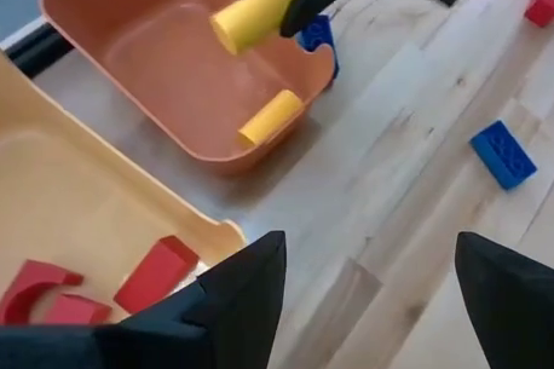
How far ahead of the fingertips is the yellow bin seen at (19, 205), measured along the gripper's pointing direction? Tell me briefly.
The yellow bin seen at (19, 205): 0.187 m.
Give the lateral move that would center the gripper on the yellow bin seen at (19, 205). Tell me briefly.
0.263 m left, approximately.
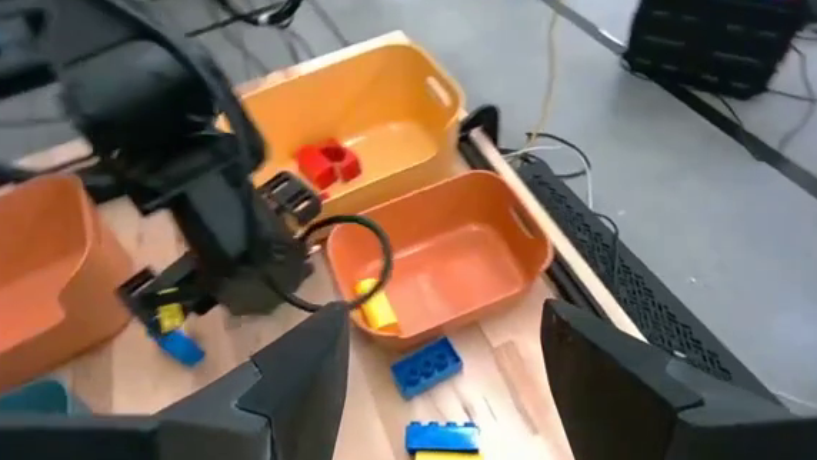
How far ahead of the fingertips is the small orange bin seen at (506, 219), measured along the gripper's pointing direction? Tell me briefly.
The small orange bin seen at (506, 219): 0.398 m.
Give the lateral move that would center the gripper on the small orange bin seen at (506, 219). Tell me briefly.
0.112 m right, approximately.
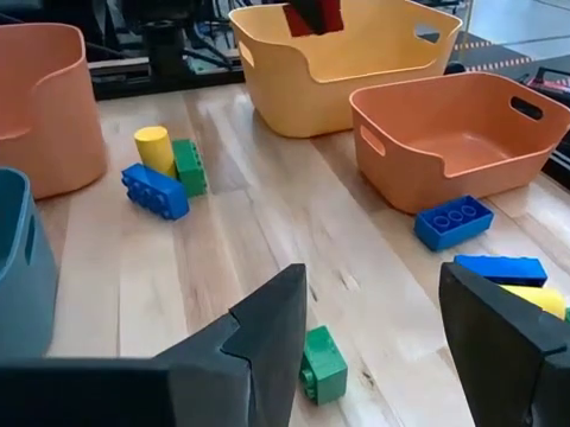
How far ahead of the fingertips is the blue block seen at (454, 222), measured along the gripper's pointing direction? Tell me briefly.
The blue block seen at (454, 222): 0.218 m.
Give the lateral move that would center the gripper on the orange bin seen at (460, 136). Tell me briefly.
0.149 m right, approximately.
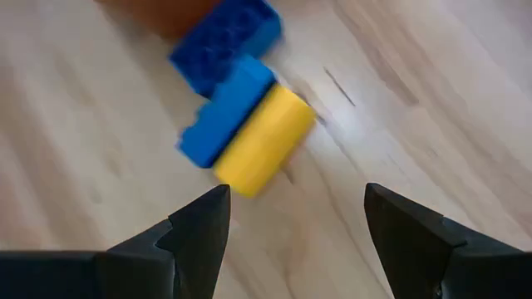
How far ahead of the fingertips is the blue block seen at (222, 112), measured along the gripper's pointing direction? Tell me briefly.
The blue block seen at (222, 112): 0.046 m.
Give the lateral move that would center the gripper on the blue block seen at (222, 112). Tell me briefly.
0.036 m left, approximately.
